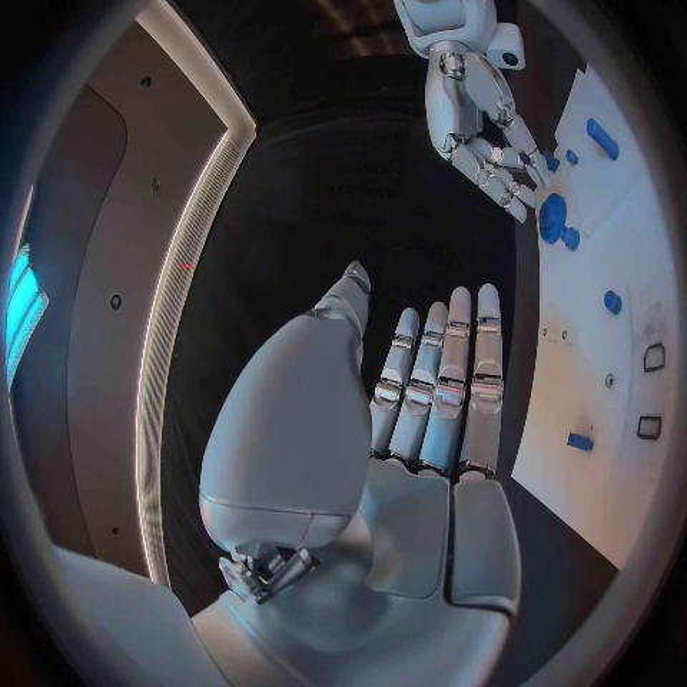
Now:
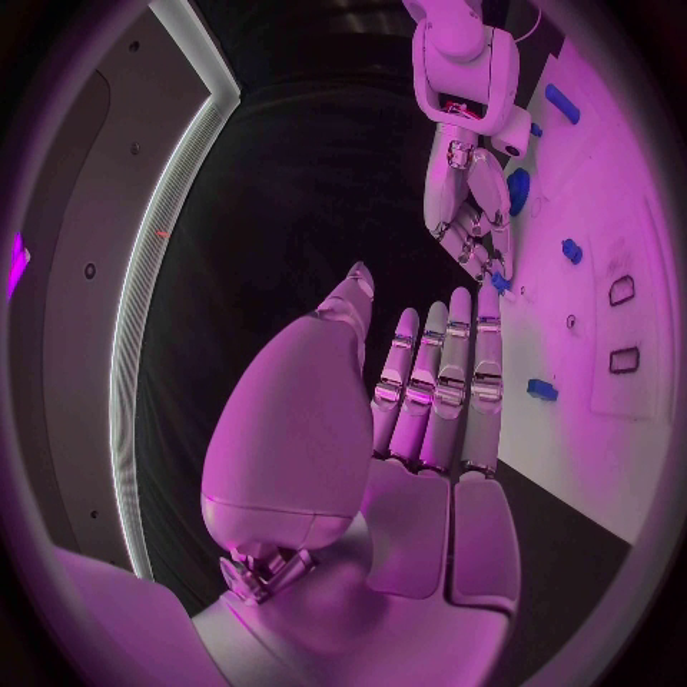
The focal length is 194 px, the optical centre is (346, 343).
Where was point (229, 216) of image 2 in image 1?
[252, 249]
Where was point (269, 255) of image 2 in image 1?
[294, 288]
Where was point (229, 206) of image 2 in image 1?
[251, 238]
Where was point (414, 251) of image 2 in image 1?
[441, 277]
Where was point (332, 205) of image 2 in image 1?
[355, 234]
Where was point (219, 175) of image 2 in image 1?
[239, 207]
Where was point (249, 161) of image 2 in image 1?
[268, 191]
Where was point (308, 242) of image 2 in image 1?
[333, 274]
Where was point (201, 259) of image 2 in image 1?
[225, 292]
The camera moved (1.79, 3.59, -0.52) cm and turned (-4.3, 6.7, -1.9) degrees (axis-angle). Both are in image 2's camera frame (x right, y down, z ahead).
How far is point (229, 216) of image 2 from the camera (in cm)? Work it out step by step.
Same point in image 1: (252, 249)
Lens distortion: too large to triangulate
Depth: about 68.4 cm
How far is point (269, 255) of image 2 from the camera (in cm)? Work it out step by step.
Same point in image 1: (294, 288)
Lens distortion: too large to triangulate
Depth: about 63.6 cm
